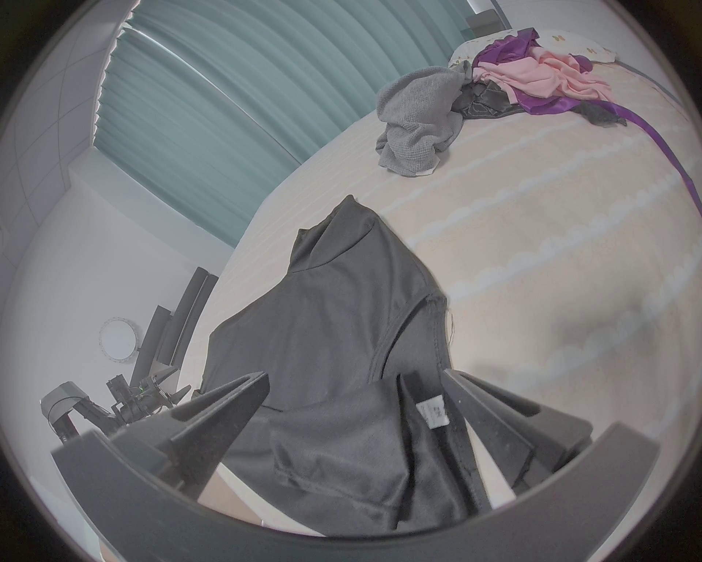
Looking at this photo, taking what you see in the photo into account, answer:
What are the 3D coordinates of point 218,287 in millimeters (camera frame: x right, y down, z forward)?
(-637, 30, 807)

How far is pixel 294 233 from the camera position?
1.437ft

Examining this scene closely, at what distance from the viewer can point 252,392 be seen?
7.3 cm

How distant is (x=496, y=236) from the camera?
0.138m

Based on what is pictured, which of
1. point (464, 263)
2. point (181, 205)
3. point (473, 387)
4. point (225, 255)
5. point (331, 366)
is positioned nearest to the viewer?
point (473, 387)

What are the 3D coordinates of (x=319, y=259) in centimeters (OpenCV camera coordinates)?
(-4.7, -3.3, 28.2)

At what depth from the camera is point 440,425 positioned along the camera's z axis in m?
0.100

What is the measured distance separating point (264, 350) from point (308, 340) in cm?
10.2

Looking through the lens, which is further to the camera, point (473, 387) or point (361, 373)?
point (361, 373)

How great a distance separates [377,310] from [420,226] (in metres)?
0.106

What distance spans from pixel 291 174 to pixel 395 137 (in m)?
1.163

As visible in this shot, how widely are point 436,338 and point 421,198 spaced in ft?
0.573

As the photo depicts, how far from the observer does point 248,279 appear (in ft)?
1.662

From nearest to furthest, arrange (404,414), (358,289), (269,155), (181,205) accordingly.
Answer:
(404,414) < (358,289) < (269,155) < (181,205)

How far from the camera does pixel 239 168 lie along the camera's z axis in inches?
56.49

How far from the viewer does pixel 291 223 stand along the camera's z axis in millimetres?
500

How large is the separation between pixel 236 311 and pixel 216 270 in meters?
2.276

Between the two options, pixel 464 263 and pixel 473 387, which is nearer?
pixel 473 387

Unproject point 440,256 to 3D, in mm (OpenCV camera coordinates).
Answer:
(84, -24, 167)

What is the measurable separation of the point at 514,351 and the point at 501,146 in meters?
0.253

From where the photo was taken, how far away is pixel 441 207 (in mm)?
193

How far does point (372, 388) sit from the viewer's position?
5.27 inches
